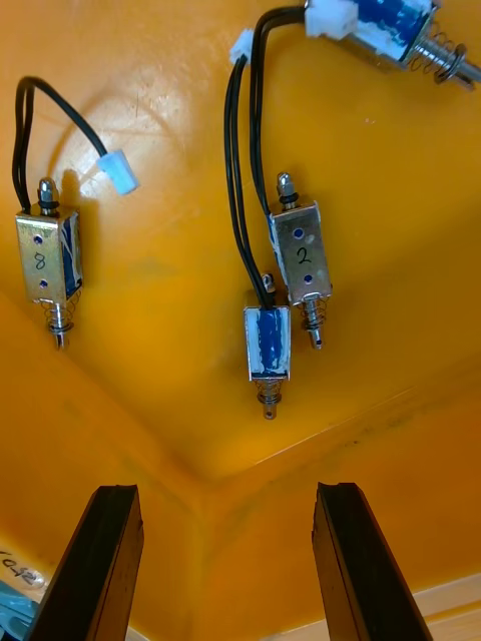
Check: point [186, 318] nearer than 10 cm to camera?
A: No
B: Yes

A

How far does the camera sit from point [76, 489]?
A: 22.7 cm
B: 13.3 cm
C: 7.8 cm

B

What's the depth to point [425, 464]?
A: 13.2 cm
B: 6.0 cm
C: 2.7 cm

A

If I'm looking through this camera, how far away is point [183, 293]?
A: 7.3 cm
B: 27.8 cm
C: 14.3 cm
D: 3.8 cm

C

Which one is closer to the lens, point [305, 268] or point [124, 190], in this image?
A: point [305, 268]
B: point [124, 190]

B

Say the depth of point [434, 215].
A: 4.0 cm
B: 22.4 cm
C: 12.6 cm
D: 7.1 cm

C

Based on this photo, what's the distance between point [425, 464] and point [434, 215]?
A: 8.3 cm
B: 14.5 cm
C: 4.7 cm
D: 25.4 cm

A

